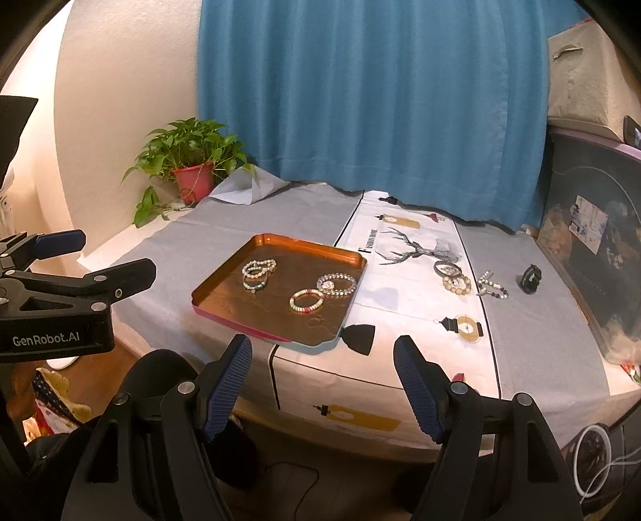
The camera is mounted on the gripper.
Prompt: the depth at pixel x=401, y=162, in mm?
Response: about 702 millimetres

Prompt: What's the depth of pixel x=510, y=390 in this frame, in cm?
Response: about 24.6 centimetres

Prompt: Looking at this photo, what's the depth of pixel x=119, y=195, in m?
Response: about 0.571 metres

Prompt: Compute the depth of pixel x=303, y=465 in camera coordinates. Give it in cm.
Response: about 56.1 centimetres

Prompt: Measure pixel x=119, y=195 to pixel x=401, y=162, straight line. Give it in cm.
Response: about 92.0 centimetres

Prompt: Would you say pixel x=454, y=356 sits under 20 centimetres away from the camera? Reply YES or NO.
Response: NO

